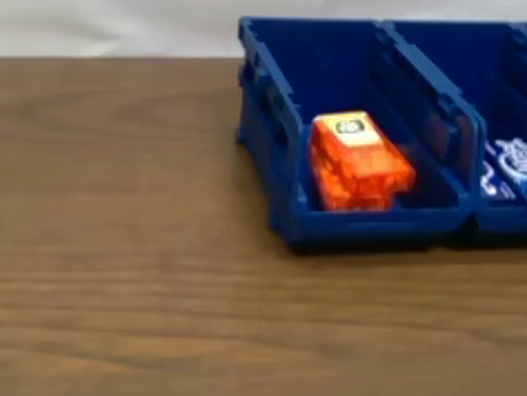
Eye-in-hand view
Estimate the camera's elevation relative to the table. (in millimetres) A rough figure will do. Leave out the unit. 246
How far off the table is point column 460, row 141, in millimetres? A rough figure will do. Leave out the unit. 66
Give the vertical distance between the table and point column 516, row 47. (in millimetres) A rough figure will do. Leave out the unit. 73
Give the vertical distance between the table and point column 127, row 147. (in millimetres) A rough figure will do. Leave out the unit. 0
